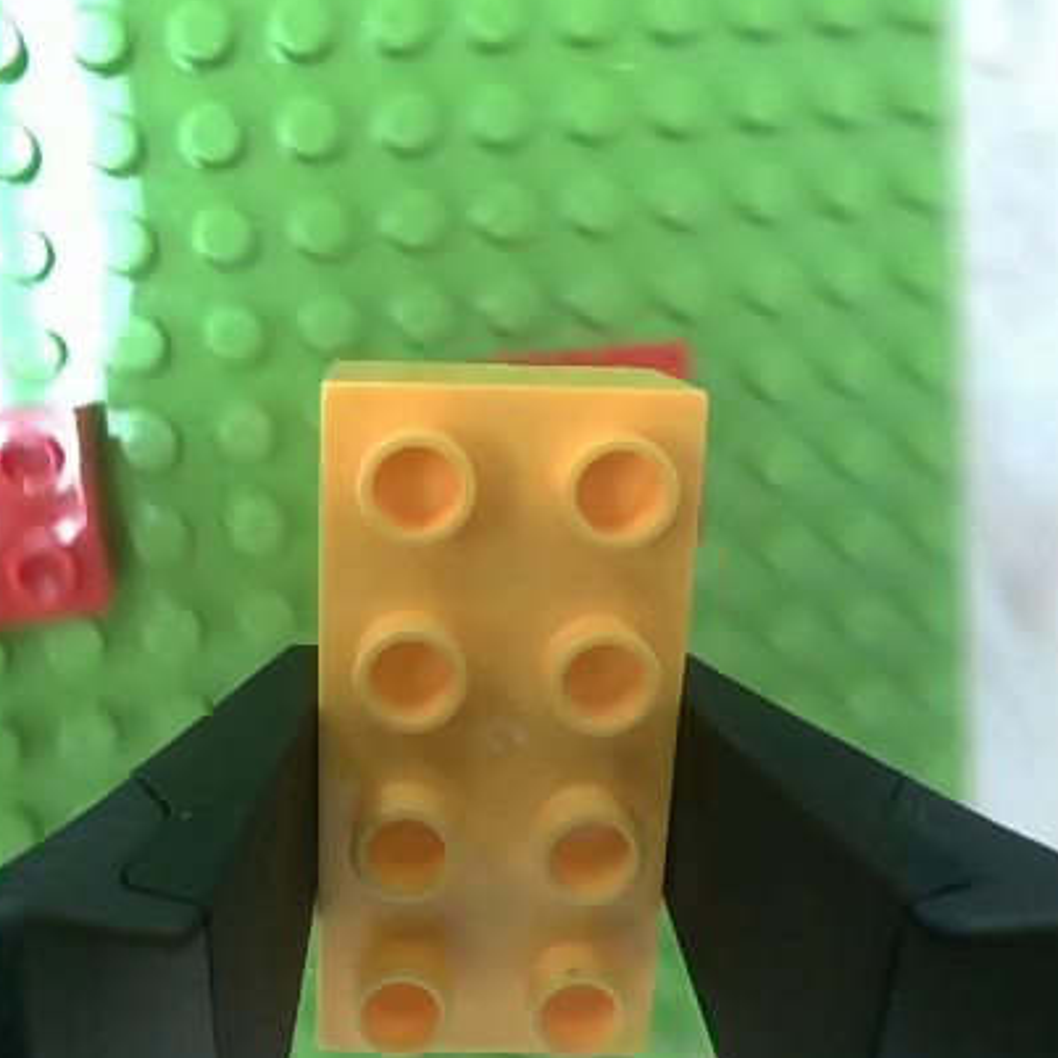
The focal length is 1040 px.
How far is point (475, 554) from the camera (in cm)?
8.6
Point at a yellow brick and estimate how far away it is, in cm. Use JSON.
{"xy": [506, 503], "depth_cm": 8.5}
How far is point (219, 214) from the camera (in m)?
0.172
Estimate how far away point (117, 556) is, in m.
0.178
